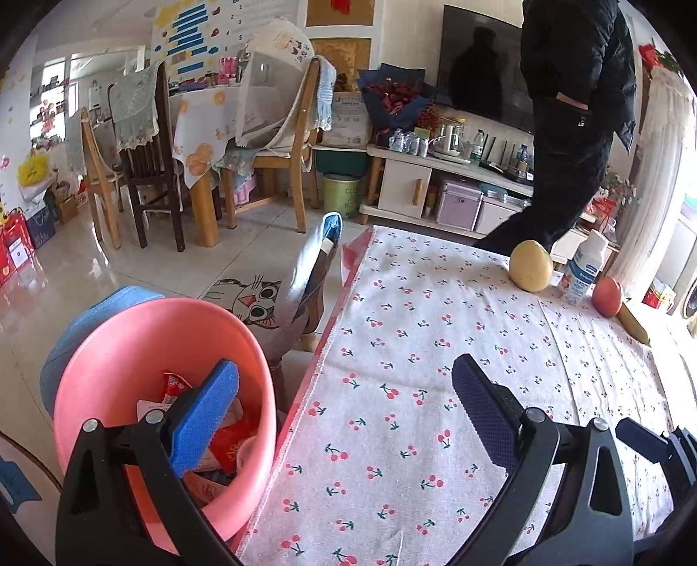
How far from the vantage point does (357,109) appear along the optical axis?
1250 millimetres

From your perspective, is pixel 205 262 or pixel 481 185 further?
pixel 481 185

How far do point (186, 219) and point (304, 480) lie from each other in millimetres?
1692

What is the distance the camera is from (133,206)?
1.053 meters

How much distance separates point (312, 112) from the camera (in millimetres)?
1018

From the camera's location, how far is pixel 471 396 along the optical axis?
3.51 inches

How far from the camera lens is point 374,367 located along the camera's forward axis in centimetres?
24.2

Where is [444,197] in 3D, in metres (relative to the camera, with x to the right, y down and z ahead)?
(0.512, -0.440, 1.241)

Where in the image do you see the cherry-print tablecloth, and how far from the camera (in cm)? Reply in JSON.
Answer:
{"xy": [436, 331], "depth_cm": 28.7}

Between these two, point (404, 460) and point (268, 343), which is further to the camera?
point (268, 343)

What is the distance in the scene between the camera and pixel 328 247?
0.441m

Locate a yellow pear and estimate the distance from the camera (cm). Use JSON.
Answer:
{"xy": [531, 265], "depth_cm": 33.5}

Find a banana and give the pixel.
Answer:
(634, 324)

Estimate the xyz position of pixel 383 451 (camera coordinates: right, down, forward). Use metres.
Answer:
(0.031, 0.131, 0.178)

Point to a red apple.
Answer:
(607, 295)

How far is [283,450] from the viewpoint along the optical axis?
0.562ft

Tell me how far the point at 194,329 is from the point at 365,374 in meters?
0.174

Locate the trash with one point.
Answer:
(226, 439)

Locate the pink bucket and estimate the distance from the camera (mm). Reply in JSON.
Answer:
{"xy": [143, 348], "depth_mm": 224}

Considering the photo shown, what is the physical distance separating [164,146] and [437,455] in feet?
4.161

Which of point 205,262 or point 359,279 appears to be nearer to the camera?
point 359,279

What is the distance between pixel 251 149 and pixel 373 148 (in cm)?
60.4

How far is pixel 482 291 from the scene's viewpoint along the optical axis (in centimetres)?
35.5
